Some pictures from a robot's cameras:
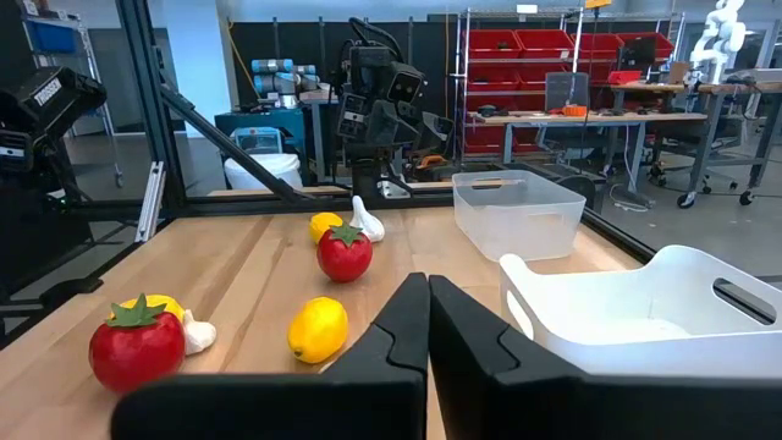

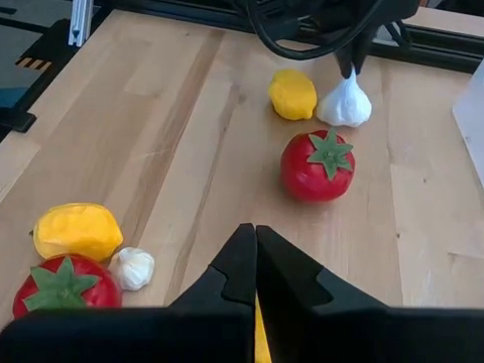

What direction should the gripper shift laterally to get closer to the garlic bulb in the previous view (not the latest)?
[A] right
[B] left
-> B
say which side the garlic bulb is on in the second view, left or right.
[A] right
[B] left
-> A
